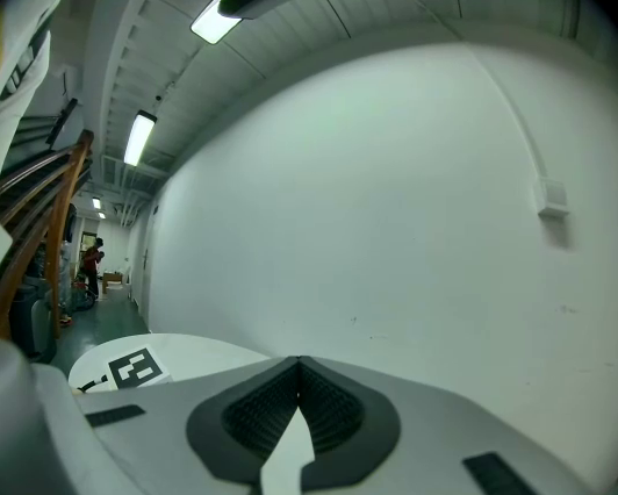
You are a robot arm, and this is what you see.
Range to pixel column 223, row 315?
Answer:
0.779 m
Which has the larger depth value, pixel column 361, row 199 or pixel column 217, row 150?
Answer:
pixel column 217, row 150
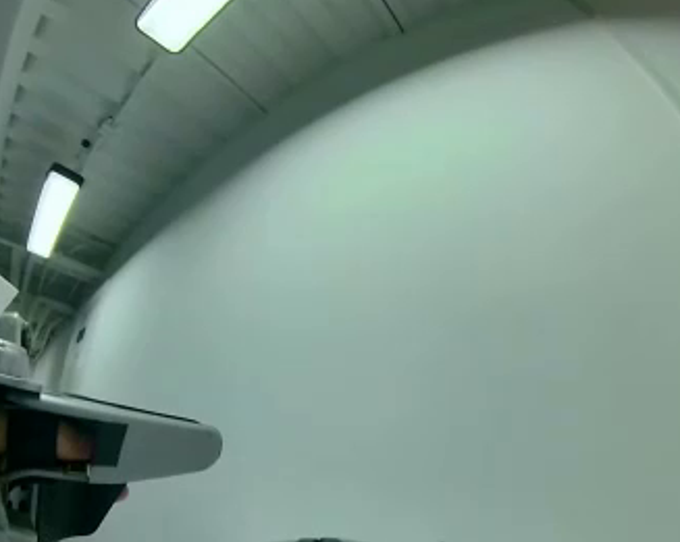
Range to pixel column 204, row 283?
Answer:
1.112 m
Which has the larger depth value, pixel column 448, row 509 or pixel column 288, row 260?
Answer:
pixel column 288, row 260
